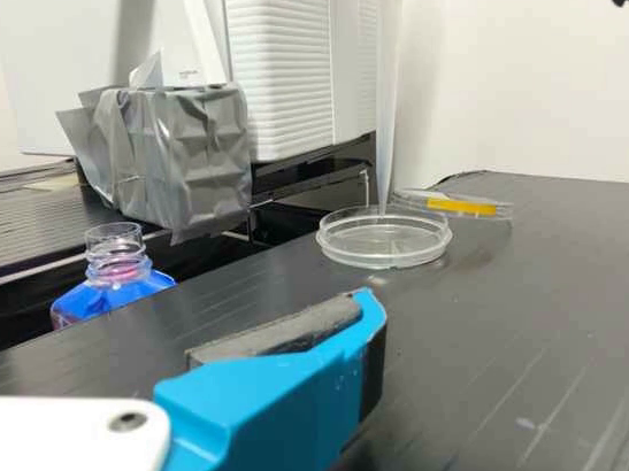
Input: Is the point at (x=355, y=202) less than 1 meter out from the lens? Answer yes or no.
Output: Yes
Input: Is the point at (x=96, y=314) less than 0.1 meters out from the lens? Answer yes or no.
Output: No
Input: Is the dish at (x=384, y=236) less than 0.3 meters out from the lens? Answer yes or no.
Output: No
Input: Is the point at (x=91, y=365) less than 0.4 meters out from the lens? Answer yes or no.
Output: Yes
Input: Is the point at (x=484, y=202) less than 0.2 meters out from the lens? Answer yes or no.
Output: No
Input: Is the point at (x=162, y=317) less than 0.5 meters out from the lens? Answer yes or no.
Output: Yes
